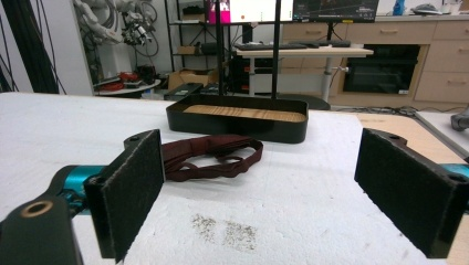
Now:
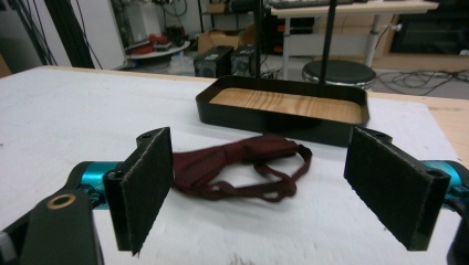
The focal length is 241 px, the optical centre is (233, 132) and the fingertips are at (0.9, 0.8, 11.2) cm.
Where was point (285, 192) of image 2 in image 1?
[240, 169]
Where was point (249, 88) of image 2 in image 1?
[213, 105]
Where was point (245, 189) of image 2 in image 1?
[206, 168]
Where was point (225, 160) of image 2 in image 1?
[190, 150]
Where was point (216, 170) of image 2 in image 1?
[182, 157]
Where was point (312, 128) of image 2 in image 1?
[266, 132]
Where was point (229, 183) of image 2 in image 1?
[193, 165]
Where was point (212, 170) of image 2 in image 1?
[180, 155]
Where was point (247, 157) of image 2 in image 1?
[209, 148]
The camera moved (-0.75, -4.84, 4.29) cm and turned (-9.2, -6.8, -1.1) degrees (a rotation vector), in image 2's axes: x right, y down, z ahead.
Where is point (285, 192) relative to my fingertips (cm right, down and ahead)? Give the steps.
Same point in image 1: (240, 169)
Lens distortion: small
With the camera's turn undone = (240, 169) rotated by (9.2, 6.8, 1.1) degrees = (268, 131)
Shift in y = 131 - 192 = -61 px
Pixels from centre = 131 - 132 = -1 px
Depth = (focal length * move down - pixels from centre * move ahead) / shift = (241 * (-4.84) - (-1) * 4.29) / (-61) = (-1166.44 - (-4.29)) / (-61) = -1162.15 / (-61) = 19.1 cm
Right of the camera = (x - centre x) * depth / focal length = (285 - 233) * 19.1 / 241 = 4.1 cm
Down from the camera = (y - centre y) * depth / focal length = (192 - 132) * 19.1 / 241 = 4.8 cm
From the fingertips = (right, down, depth) - fingertips = (4.1, 4.8, 19.1) - (0.9, 0.8, 11.2) = (3.2, 4.0, 7.9) cm
Would closing now pinch that exact spot? no
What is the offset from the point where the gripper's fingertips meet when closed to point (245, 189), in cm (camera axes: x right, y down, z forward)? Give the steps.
Same point in image 1: (206, 168)
Lens distortion: small
With the camera's turn undone = (206, 168) rotated by (9.2, 6.8, 1.1) degrees = (235, 129)
Shift in y = 129 - 189 = -60 px
Pixels from centre = 129 - 132 = -3 px
Depth = (focal length * move down - pixels from centre * move ahead) / shift = (241 * (-4.84) - (-3) * 4.29) / (-60) = (-1166.44 - (-12.87)) / (-60) = -1153.57 / (-60) = 19.2 cm
Right of the camera = (x - centre x) * depth / focal length = (245 - 233) * 19.2 / 241 = 1.0 cm
Down from the camera = (y - centre y) * depth / focal length = (189 - 132) * 19.2 / 241 = 4.5 cm
From the fingertips = (right, down, depth) - fingertips = (1.0, 4.5, 19.2) - (0.9, 0.8, 11.2) = (0.1, 3.7, 8.0) cm
Would closing now pinch that exact spot? no
